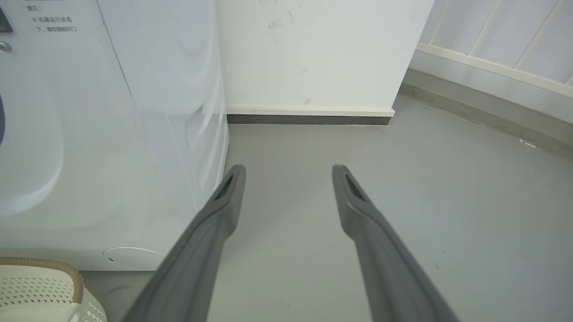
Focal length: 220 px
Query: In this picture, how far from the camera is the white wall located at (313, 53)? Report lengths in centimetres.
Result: Approximately 78.8cm.
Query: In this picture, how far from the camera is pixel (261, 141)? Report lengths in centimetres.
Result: Approximately 86.5cm.
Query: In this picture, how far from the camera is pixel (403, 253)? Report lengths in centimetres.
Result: Approximately 6.7cm.
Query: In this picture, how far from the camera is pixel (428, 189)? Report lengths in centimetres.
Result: Approximately 72.2cm.
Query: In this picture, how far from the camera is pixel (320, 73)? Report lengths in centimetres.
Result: Approximately 83.6cm.
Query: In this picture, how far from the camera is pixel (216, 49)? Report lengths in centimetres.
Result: Approximately 63.1cm.
